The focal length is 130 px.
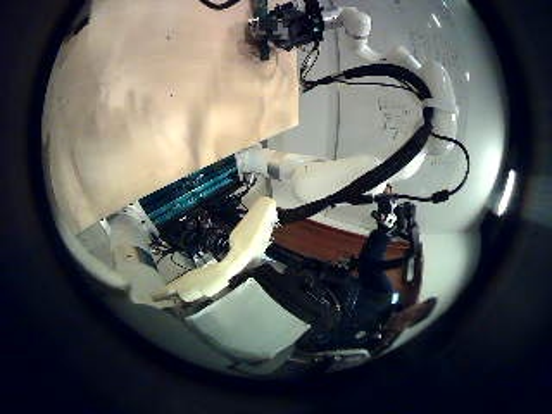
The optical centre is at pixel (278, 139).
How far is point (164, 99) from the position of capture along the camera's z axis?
0.20m

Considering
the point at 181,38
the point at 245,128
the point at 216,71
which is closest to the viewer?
the point at 181,38

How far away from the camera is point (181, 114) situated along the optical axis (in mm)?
242

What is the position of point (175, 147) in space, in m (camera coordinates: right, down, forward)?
(-0.224, 0.017, 0.238)

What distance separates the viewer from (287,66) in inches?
22.99

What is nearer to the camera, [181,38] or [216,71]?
[181,38]

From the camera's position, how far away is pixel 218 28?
0.857 ft

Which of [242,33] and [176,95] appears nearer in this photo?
[176,95]

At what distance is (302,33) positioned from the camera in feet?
1.18

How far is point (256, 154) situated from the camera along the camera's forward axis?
43.7 cm

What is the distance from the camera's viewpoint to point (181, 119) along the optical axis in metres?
0.24

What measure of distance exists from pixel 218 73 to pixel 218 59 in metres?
0.04

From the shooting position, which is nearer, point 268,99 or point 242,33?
point 242,33

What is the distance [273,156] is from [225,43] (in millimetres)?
362

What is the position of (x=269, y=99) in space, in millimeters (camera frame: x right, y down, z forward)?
(-32, -162, 508)

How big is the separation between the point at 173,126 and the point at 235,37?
0.31 m

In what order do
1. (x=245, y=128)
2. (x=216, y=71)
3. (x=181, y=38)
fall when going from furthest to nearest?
1. (x=245, y=128)
2. (x=216, y=71)
3. (x=181, y=38)

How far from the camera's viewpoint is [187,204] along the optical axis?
0.31 meters

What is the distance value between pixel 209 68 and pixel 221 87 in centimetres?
6.0

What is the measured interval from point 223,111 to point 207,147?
0.11m

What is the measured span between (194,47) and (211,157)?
28.0 cm

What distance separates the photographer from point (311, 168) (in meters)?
0.31

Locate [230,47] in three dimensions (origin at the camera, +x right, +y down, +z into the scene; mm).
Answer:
(-136, -264, 311)
